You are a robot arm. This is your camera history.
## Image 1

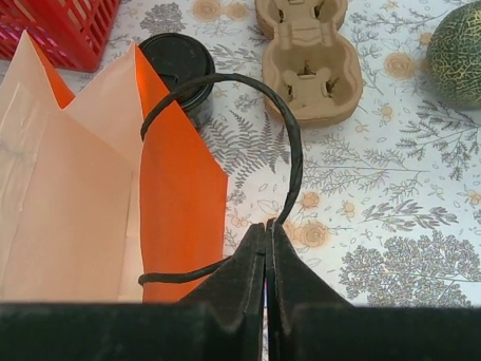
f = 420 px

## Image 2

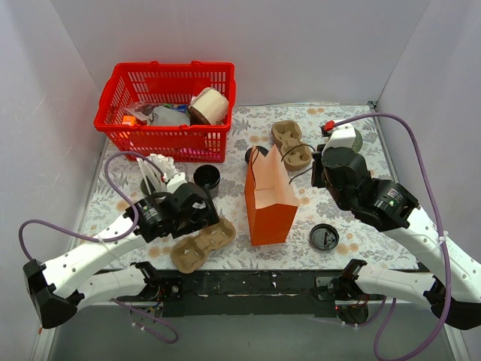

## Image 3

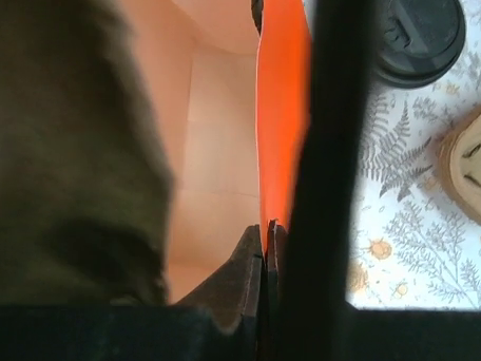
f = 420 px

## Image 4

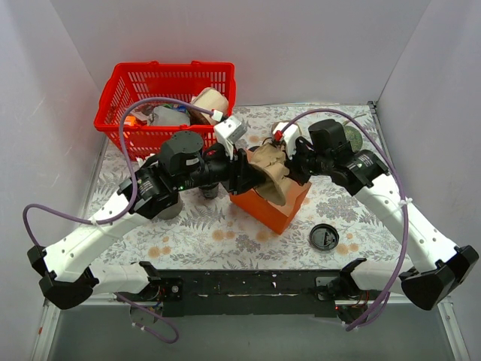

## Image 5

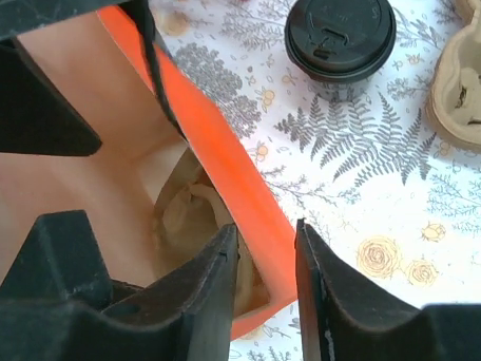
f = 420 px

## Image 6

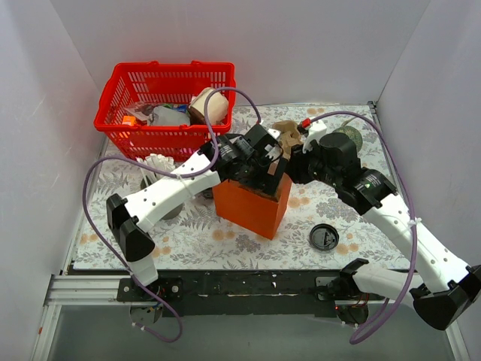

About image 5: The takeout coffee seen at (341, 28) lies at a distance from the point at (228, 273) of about 10.8 inches.
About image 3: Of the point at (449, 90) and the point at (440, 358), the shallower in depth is the point at (440, 358).
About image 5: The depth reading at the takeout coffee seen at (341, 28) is 12.6 inches.
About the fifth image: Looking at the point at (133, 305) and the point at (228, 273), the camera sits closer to the point at (133, 305).
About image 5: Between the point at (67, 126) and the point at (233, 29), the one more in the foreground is the point at (67, 126).
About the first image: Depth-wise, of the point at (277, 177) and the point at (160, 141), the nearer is the point at (160, 141).
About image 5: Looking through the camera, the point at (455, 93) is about 13.7 inches away.
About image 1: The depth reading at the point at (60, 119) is 9.3 inches.
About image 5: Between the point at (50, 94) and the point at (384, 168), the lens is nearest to the point at (50, 94).
